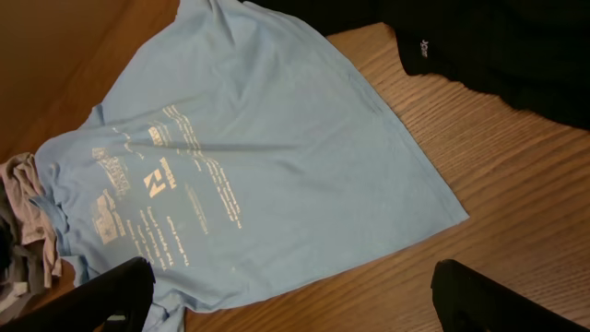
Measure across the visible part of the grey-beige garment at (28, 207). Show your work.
True span ≈ 28.4 cm
Edge pixels: (14, 157), (50, 285)
Span in the image = √((50 - 14)² + (285 - 157)²) = 133 px
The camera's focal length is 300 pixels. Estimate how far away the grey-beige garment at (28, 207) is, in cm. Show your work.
Depth = focal length · true span / span in the image = 300 · 28.4 / 133 = 64.1 cm
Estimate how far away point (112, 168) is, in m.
0.555
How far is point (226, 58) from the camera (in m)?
0.442
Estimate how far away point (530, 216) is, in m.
0.281
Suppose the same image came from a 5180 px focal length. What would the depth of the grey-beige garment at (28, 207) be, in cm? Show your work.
Depth = focal length · true span / span in the image = 5180 · 28.4 / 133 = 1106.1 cm
